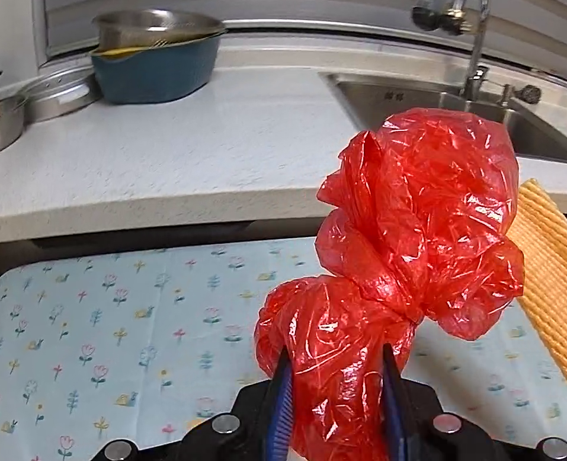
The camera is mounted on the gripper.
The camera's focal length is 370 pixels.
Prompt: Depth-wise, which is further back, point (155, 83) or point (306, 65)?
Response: point (306, 65)

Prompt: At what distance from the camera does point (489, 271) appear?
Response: approximately 11.9 cm

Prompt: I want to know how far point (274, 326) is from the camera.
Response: approximately 11.8 cm

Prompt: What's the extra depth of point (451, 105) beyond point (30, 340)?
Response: approximately 52.4 cm

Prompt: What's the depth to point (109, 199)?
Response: approximately 37.7 cm

